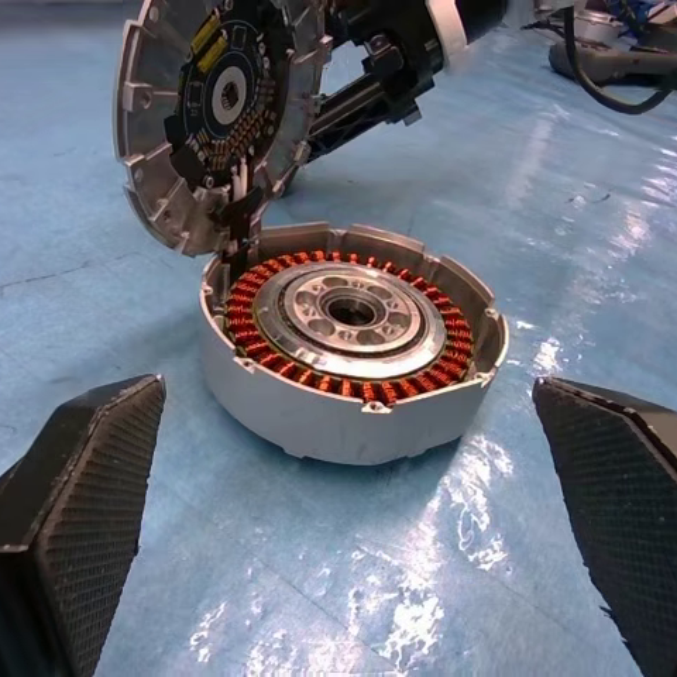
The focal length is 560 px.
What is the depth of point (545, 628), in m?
0.13
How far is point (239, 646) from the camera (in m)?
0.12
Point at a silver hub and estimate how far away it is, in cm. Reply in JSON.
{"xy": [313, 310], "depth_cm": 16.9}
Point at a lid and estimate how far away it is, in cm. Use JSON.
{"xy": [216, 88], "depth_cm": 14.9}
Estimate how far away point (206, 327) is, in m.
0.15
